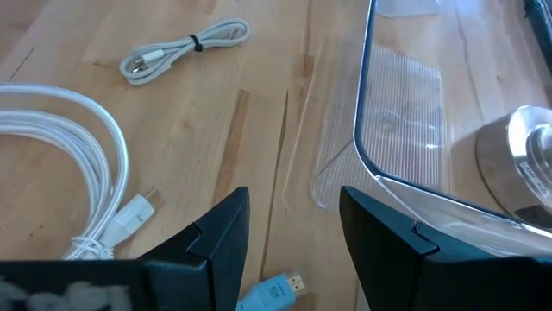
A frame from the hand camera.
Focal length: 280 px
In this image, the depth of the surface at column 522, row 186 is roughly 24.9 centimetres.
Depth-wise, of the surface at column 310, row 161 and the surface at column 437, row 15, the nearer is the surface at column 310, row 161.
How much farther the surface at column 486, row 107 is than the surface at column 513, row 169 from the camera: 7.0 centimetres.
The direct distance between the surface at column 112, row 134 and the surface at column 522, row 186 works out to 34.2 centimetres.
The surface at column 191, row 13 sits 27.5 centimetres from the camera.
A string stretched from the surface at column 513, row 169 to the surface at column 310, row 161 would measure 18.9 centimetres.
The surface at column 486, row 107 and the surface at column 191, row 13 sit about 34.4 centimetres from each other.
